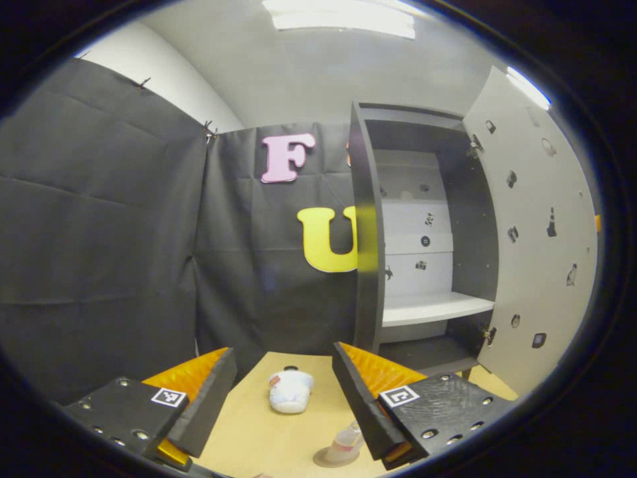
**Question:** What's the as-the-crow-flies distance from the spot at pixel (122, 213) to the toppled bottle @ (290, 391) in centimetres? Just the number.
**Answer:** 90.0

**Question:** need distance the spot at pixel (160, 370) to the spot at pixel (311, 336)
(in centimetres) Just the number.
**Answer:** 75.9

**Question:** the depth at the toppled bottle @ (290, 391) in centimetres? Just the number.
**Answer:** 46.1

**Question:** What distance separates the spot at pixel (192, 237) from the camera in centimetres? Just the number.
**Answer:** 96.3

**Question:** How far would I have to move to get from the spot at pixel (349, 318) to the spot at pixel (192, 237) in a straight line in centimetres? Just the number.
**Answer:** 91.5

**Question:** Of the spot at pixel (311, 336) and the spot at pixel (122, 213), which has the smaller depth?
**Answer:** spot at pixel (122, 213)

